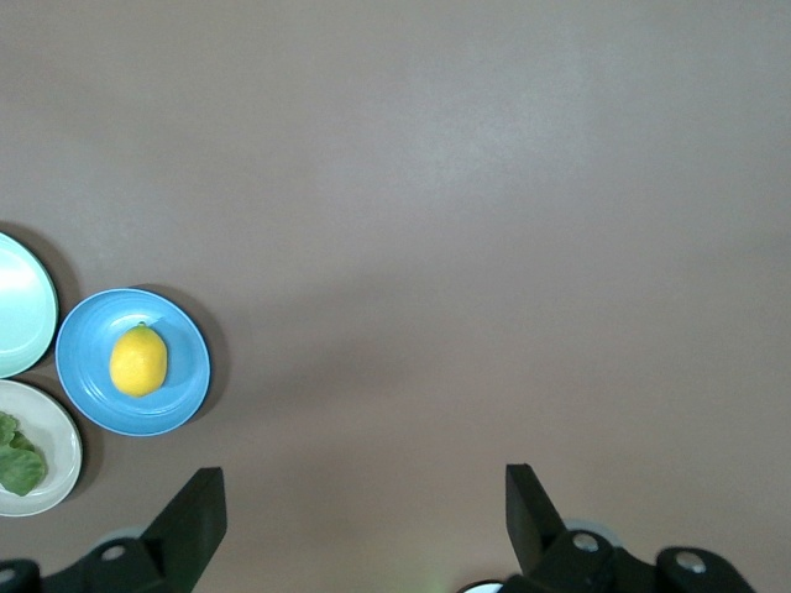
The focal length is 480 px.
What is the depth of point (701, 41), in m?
0.54
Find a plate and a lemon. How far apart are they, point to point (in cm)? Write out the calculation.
Plate: at (187, 393), depth ≈ 62.1 cm
Lemon: at (140, 358), depth ≈ 56.6 cm
Offset in the image plane ≈ 6.1 cm
Depth offset = 62.1 - 56.6 = 5.5 cm
Straight-line distance = sqrt(offset in the image plane^2 + depth offset^2) = sqrt(6.1^2 + 5.5^2) = 8.2 cm
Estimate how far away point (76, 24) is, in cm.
55.0
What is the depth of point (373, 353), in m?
0.62
